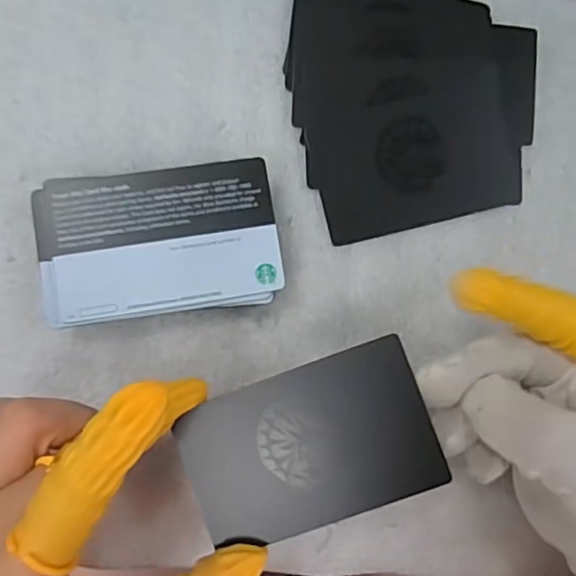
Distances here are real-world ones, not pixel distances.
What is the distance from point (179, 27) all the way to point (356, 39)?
0.076 metres

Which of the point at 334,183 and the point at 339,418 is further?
the point at 334,183

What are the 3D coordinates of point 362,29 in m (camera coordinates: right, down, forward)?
(0.032, -0.113, 0.264)

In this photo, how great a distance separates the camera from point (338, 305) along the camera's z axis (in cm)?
25.7

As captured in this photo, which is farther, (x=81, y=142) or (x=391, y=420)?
(x=81, y=142)

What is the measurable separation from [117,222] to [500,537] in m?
0.206

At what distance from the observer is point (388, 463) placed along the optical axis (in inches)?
8.08

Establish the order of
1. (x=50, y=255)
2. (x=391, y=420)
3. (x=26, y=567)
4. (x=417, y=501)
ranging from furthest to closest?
(x=417, y=501) > (x=50, y=255) > (x=391, y=420) > (x=26, y=567)

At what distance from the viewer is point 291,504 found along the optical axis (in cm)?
20.8

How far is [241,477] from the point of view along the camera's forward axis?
8.29 inches

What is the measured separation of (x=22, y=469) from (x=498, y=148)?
22.3 cm

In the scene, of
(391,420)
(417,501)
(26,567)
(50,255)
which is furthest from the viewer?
(417,501)

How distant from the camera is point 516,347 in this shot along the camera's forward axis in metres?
0.216

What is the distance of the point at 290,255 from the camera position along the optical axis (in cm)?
25.7

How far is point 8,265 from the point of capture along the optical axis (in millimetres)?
245

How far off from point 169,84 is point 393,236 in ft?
0.379

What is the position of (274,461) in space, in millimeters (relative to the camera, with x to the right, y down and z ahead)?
(-5, 60, 209)

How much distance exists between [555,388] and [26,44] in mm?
250

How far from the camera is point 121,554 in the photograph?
0.242 m

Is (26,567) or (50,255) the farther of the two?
(50,255)

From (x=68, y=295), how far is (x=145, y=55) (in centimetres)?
10.7

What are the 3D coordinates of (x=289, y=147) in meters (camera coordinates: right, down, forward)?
(0.000, -0.060, 0.259)

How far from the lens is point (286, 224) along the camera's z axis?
257 millimetres
